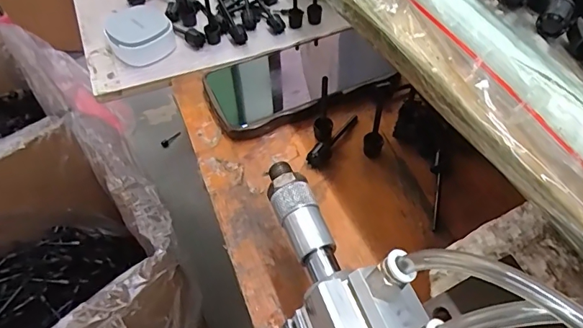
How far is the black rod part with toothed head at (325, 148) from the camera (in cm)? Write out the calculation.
Edges: (355, 114), (311, 168)
Real span: about 5.5 cm
Span in pixels = sqrt((355 - 311)^2 + (168 - 114)^2) = 70 px
Focal length: about 450 px
Depth = focal length * real span / span in pixels = 450 * 5.5 / 70 = 35.4 cm
